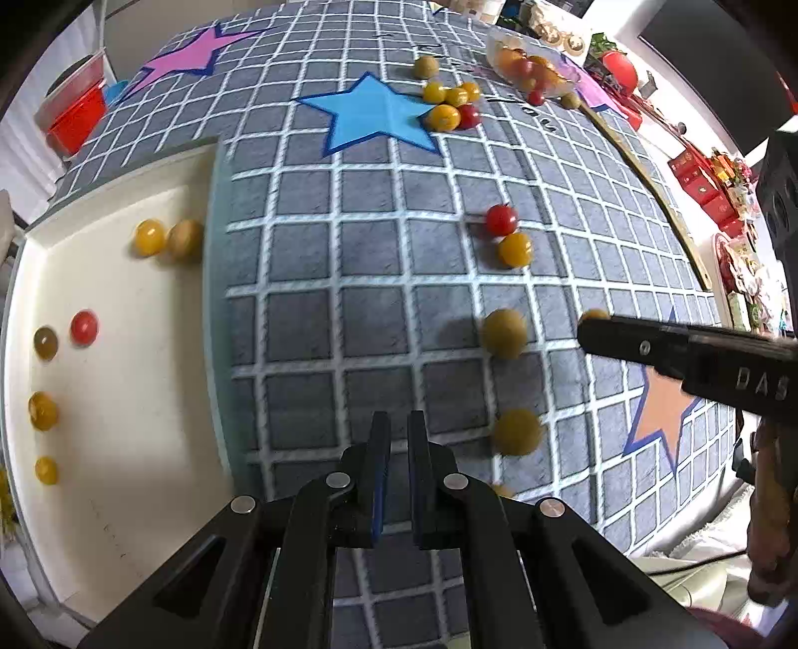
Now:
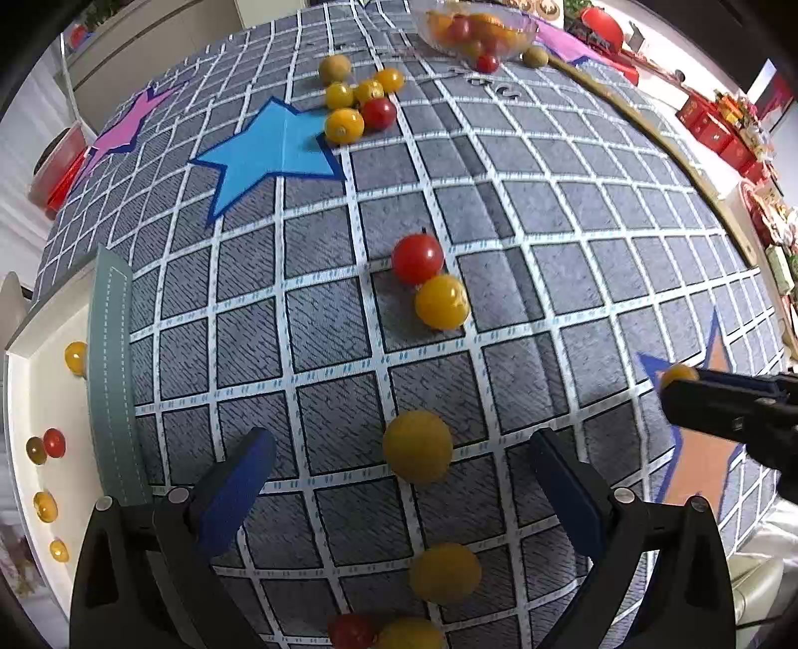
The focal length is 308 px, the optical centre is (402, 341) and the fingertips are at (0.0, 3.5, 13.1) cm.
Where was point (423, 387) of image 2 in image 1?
[500, 300]
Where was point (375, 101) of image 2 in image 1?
[465, 106]
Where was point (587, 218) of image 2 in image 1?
[594, 225]
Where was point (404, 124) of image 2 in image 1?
[481, 129]
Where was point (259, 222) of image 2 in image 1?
[378, 165]
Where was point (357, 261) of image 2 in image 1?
[457, 212]
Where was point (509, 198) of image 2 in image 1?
[549, 200]
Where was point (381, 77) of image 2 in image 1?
[467, 87]
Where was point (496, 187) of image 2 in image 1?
[541, 191]
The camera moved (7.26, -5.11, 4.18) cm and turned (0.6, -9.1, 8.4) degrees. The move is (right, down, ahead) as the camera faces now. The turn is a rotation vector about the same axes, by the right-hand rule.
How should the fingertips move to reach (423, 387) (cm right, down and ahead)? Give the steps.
In image 1: (500, 300)
Lens distortion: small
With the camera's turn undone = (500, 300) rotated by (-0.6, 9.1, -8.4) degrees = (549, 282)
Shift in x = 549 - 423 = 126 px
Pixels from centre = 549 - 402 = 147 px
Depth = (focal length * move right - pixels from centre * move ahead) / shift = (308 * 7.26 - 147 * 4.18) / 126 = (2236.08 - 614.46) / 126 = 1621.62 / 126 = 12.9 cm
Right of the camera = (x - centre x) * depth / focal length = (423 - 402) * 12.9 / 308 = 0.9 cm
Down from the camera = (y - centre y) * depth / focal length = (387 - 341) * 12.9 / 308 = 1.9 cm
Offset = (right, down, depth) - fingertips = (0.9, 1.9, 12.9) - (0.0, 3.5, 13.1) = (0.9, -1.6, -0.2) cm
Between the fingers? maybe
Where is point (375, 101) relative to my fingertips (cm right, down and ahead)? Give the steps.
In image 1: (465, 106)
Lens distortion: too large to triangulate
Estimated depth ~ 14.5 cm
Right of the camera ~ -1.6 cm
Down from the camera ~ -14.6 cm
Offset = (right, down, depth) - fingertips = (-1.6, -14.6, 14.5) - (0.0, 3.5, 13.1) = (-1.6, -18.1, 1.4) cm
Between the fingers? no
